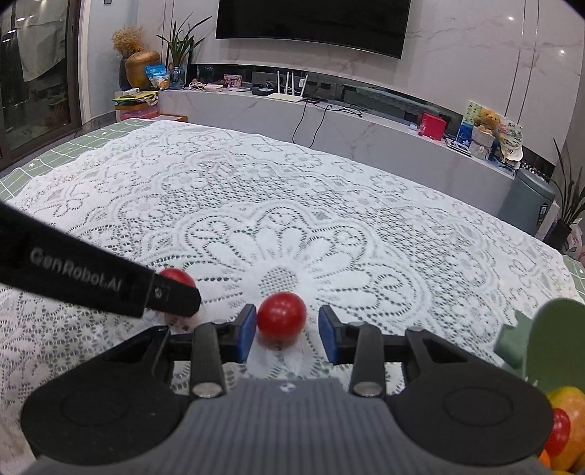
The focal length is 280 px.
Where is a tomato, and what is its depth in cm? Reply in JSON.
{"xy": [281, 317], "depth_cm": 15.3}
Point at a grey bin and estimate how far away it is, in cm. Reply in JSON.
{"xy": [523, 213], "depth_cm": 95.4}
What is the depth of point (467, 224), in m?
0.33
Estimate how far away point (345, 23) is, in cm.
112.3
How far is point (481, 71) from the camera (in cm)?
101.9
